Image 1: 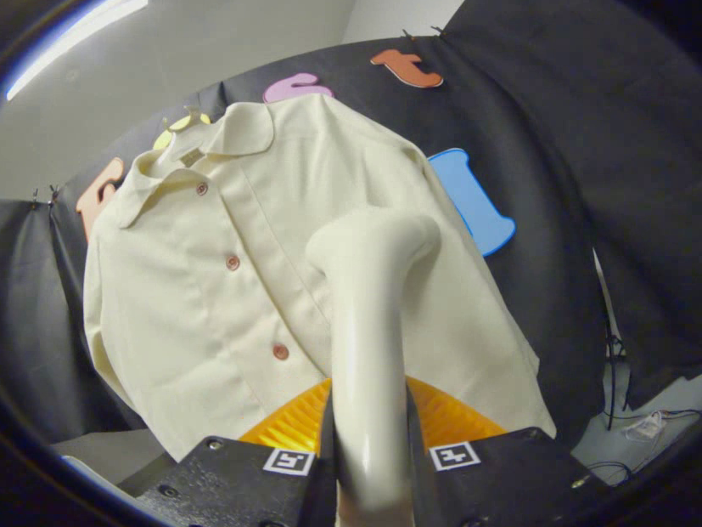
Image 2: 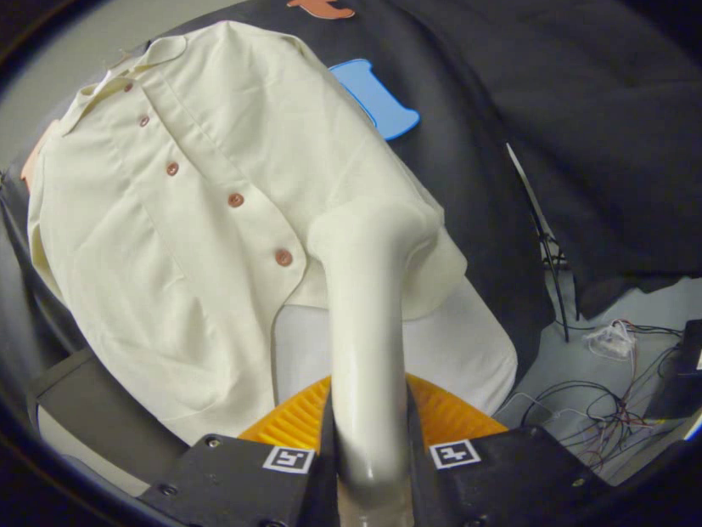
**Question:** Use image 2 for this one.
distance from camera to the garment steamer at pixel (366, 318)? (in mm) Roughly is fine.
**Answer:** 122 mm

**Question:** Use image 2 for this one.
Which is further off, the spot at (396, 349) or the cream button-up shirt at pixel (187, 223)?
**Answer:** The cream button-up shirt at pixel (187, 223)

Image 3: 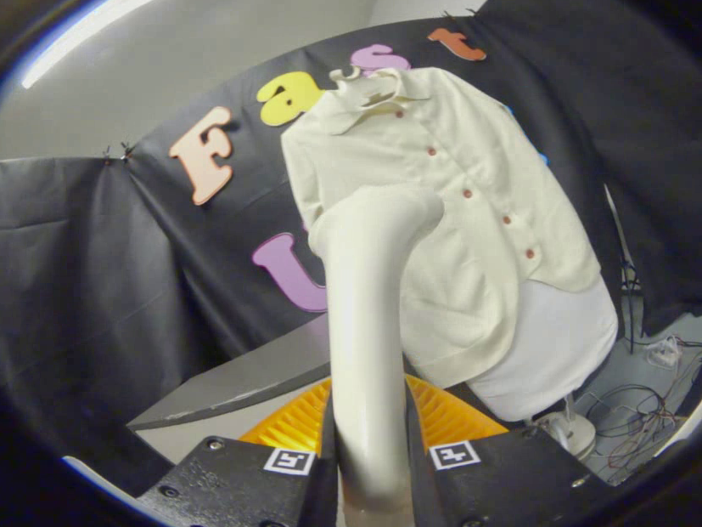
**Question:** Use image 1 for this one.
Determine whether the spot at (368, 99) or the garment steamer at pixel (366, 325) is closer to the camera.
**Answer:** The garment steamer at pixel (366, 325)

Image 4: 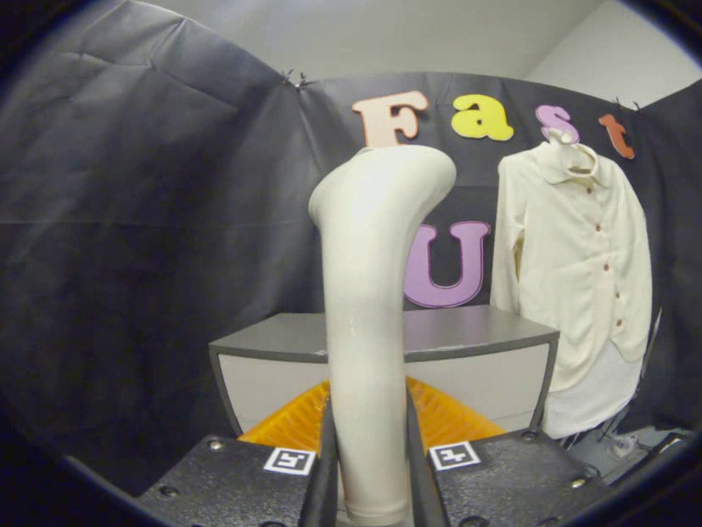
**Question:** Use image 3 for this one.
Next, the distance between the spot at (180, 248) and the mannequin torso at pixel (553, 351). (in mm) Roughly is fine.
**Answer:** 975 mm

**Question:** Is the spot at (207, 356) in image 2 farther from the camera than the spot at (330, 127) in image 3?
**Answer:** No

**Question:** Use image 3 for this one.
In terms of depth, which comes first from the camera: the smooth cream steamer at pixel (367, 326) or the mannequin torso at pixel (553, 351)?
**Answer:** The smooth cream steamer

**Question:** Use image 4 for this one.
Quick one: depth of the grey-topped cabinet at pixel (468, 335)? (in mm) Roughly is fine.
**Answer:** 370 mm

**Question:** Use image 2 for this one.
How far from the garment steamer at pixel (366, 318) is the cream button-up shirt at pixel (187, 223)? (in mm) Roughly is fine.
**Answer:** 192 mm

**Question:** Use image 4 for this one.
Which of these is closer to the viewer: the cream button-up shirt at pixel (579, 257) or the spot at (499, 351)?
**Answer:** The spot at (499, 351)

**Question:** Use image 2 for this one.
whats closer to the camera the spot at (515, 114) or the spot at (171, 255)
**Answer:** The spot at (171, 255)

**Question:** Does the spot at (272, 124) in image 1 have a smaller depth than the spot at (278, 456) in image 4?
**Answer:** No

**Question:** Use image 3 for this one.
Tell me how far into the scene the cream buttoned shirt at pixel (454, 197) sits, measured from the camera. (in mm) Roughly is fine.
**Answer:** 398 mm

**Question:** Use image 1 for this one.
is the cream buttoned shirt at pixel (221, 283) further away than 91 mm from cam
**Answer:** Yes

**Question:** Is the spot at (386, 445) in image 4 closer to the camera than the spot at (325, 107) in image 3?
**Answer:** Yes

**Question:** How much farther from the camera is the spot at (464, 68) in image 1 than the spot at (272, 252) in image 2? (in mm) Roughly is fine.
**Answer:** 416 mm

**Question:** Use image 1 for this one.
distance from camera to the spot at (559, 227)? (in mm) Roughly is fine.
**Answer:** 558 mm

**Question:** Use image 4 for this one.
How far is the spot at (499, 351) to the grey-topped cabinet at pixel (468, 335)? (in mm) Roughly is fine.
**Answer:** 63 mm

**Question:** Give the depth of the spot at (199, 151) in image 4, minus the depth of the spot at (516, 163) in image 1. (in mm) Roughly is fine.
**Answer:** -83 mm

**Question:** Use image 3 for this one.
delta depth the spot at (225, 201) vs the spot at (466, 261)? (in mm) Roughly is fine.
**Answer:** 374 mm

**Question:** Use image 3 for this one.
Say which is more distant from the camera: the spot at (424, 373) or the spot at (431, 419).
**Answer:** The spot at (424, 373)

